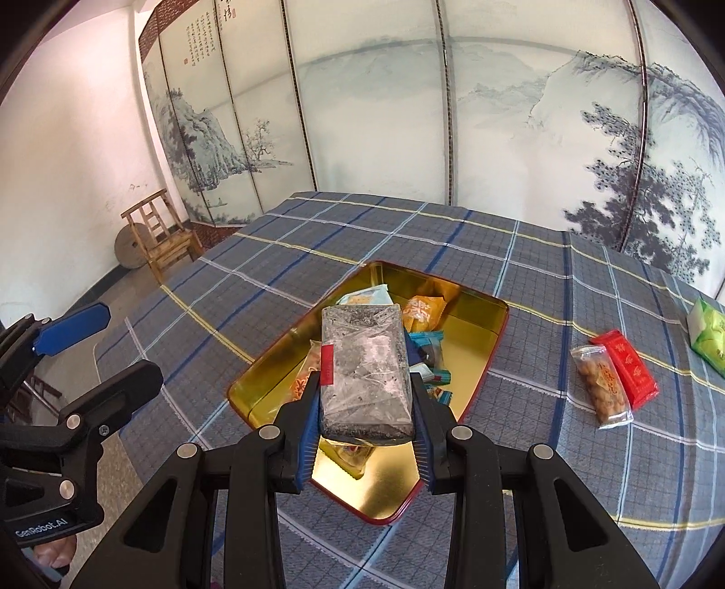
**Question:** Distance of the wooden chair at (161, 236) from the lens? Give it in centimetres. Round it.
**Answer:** 164 centimetres

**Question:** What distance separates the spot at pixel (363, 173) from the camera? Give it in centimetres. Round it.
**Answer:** 80 centimetres

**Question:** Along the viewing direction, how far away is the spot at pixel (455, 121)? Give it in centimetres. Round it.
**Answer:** 55 centimetres

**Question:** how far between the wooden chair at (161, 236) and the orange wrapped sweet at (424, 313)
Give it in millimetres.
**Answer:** 2154 millimetres

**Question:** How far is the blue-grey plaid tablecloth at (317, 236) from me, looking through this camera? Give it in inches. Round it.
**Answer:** 21 inches

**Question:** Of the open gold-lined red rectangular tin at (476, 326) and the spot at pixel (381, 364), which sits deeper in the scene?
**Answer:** the open gold-lined red rectangular tin at (476, 326)

